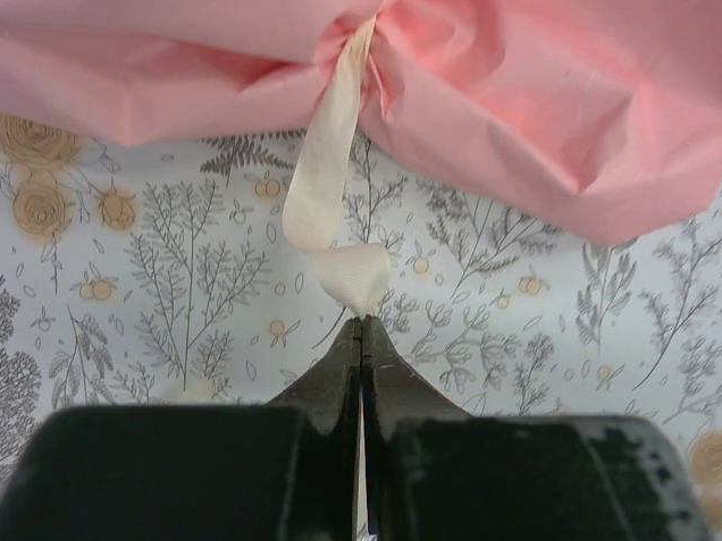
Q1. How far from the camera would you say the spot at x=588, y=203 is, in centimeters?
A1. Somewhere near 19 centimeters.

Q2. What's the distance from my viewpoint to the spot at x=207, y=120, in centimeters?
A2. 19 centimeters.

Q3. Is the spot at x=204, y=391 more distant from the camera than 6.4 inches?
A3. Yes.

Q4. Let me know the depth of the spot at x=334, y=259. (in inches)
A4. I'd say 6 inches.

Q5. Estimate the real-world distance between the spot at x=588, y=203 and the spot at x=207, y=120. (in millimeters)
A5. Looks like 166 millimeters.

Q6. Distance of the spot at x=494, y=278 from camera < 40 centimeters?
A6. Yes.

